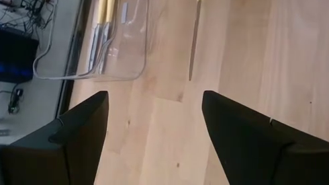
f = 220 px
(1) Find the gripper displacement, left-right and up-down in the camera view, that aligns it with the yellow-handled utensil @ (197, 13). (in meters) Leave out the unit. Use signs: + is right and down.
Solution: (0.080, -0.019)
(2) Tell me the distance between the camera and the yellow-handled utensil @ (197, 13). (in meters) Leave out the unit.
Solution: 0.316
